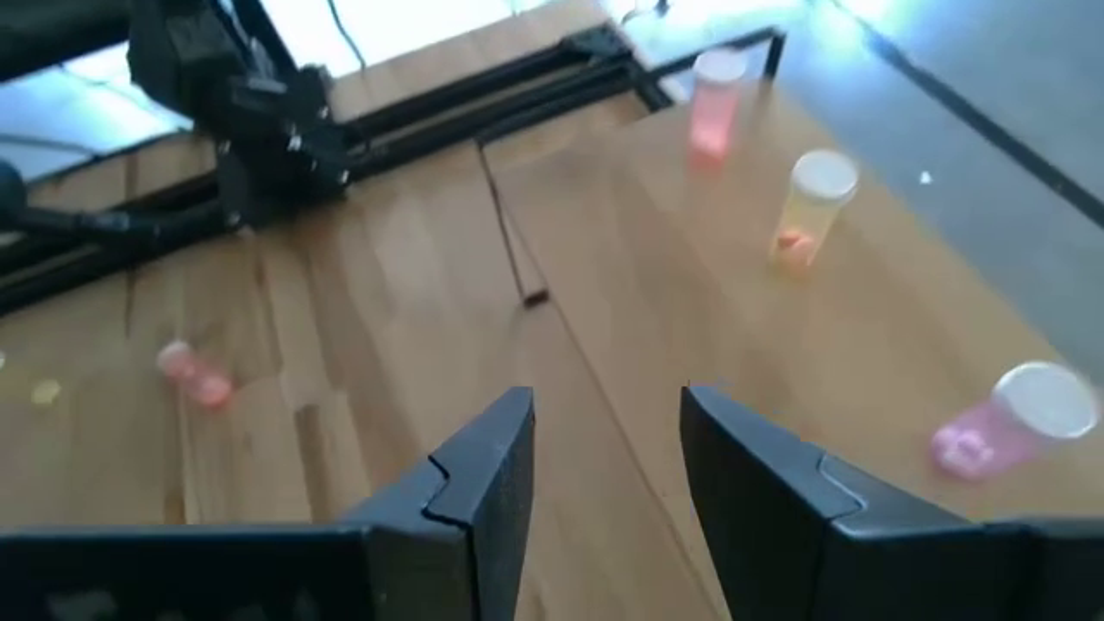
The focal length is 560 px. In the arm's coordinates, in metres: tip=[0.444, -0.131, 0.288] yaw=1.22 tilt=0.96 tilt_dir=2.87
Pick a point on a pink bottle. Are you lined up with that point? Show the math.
Pink bottle: at (1041, 411)
Where the gripper would land if lowered straight down: (633, 602)
Gap right in the image ~ 0.138 m
Gap up in the image ~ 0.030 m
Image right, in the arm's axes = (cos(yaw), sin(yaw)) = (cos(1.22), sin(1.22)) = (0.344, 0.939)
Image up, in the arm's axes = (-sin(yaw), cos(yaw)) = (-0.939, 0.344)
Move = gap right * image right + gap up * image up = 0.138 * (0.344, 0.939) + 0.030 * (-0.939, 0.344) = (0.019, 0.140) m
Target = tip + move = (0.444, -0.131) + (0.019, 0.140) = (0.463, 0.009) m
Distance to move = sqrt(0.019**2 + 0.140**2) = 0.141 m
Lined up (within 0.02 m)? 0.141 >= 0.02, so no
